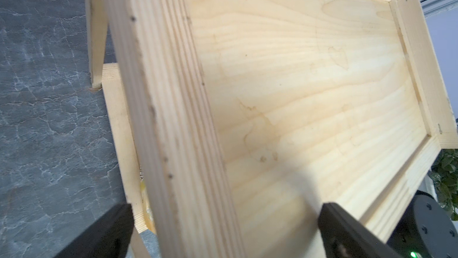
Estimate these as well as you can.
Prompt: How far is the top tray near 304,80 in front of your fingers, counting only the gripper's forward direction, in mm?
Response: 40 mm

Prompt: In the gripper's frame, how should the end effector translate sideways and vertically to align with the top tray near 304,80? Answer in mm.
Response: 45 mm right / 48 mm up

